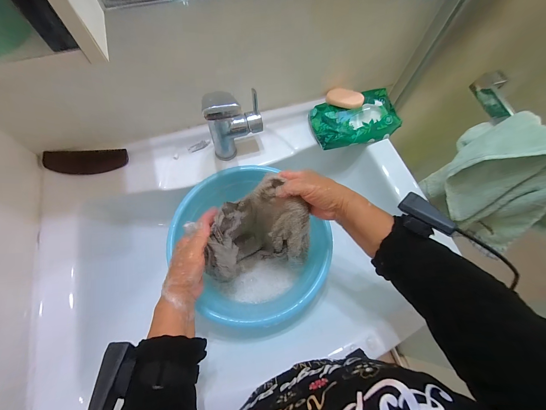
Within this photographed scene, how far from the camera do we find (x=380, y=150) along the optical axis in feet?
1.851

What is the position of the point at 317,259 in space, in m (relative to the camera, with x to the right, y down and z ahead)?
(0.095, 0.115, 0.506)

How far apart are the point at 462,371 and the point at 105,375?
1.350ft

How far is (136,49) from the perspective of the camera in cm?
48.1

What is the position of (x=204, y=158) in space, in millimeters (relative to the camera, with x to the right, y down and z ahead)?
(-161, -110, 555)

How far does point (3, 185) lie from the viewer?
1.357 ft

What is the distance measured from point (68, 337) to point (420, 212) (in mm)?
578

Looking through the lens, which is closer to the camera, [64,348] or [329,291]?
[64,348]

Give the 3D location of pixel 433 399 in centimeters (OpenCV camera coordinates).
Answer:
(12.3, 14.9, 18.2)

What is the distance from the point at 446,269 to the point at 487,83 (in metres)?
0.413

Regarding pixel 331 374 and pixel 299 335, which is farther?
pixel 299 335

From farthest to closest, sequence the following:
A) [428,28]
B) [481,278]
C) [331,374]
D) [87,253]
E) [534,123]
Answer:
[428,28] > [87,253] > [534,123] > [481,278] > [331,374]

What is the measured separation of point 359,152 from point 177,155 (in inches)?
17.37

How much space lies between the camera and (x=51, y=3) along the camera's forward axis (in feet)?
0.696

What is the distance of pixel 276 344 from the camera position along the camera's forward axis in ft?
1.472

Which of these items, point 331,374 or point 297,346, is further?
point 297,346

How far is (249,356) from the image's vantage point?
43.4 cm

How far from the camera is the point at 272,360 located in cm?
42.2

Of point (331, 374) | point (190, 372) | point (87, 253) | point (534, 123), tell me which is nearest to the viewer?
point (331, 374)

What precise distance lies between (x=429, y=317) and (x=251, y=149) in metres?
0.462

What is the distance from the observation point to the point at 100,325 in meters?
0.432

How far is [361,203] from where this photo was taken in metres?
0.350

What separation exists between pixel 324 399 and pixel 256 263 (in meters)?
0.373
